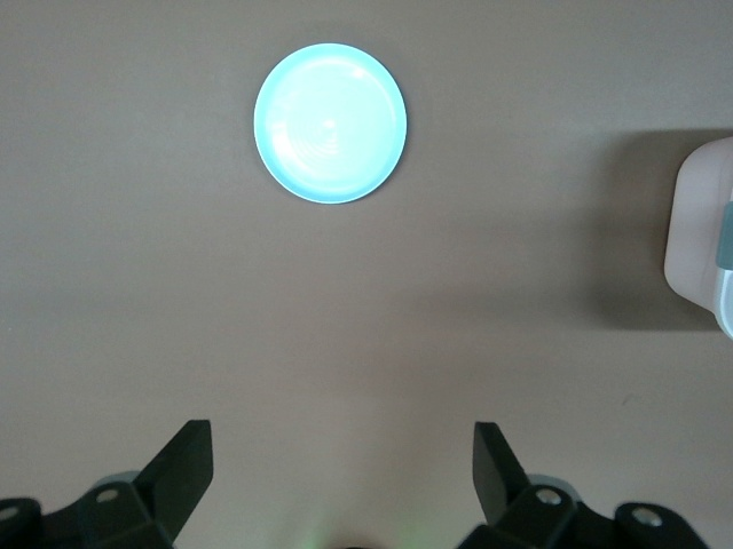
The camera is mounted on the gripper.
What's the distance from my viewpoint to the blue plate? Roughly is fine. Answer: 541 mm
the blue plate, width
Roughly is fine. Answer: 184 mm
